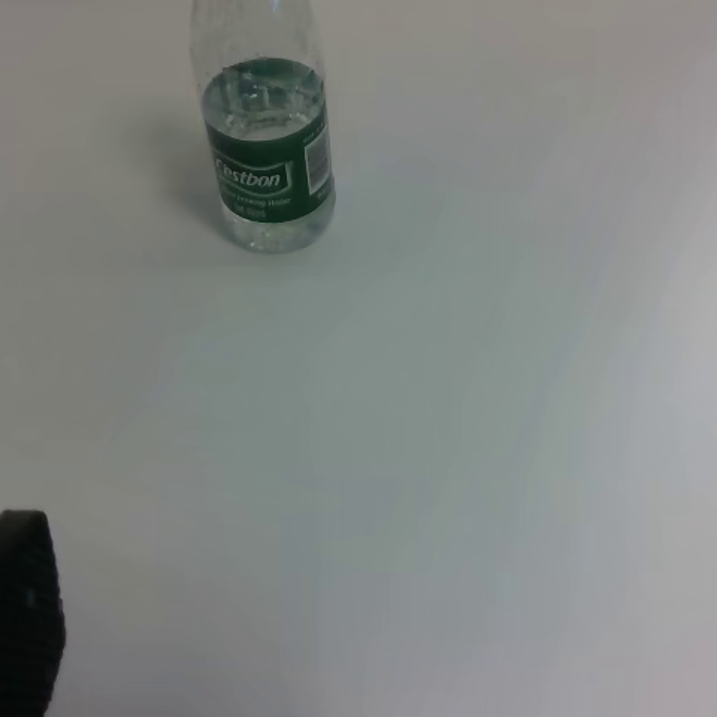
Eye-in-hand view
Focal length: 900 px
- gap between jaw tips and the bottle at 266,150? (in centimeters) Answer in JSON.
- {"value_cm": 32.5}
